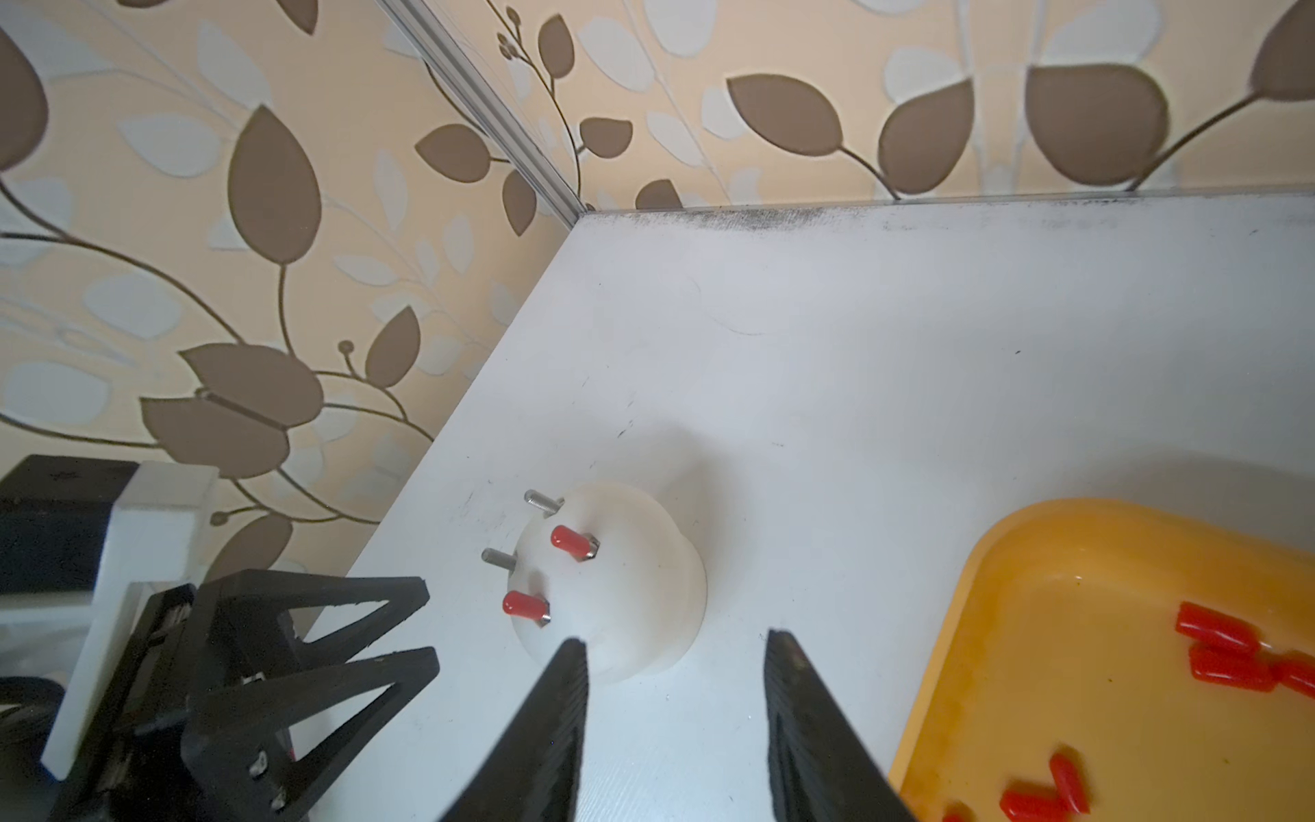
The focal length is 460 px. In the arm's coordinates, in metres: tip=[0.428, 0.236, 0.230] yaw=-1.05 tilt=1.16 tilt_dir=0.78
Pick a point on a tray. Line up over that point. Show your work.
Tray: at (1057, 666)
Spot straight below the gripper: (874, 726)
Gap right in the picture ≈ 0.090 m
Gap up in the picture ≈ 0.021 m
Picture right, in the arm's axes = (cos(yaw), sin(yaw)) = (cos(-1.05), sin(-1.05)) = (0.498, -0.867)
Picture up, in the arm's axes = (-sin(yaw), cos(yaw)) = (0.867, 0.498)
Move = gap right * picture right + gap up * picture up = 0.090 * (0.498, -0.867) + 0.021 * (0.867, 0.498) = (0.063, -0.068) m
New position = tip + move = (0.428, 0.236) + (0.063, -0.068) = (0.491, 0.168) m
Distance to move = sqrt(0.063^2 + (-0.068)^2) = 0.093 m
Lined up to begin with (within 0.02 m)? 0.093 >= 0.02, so no
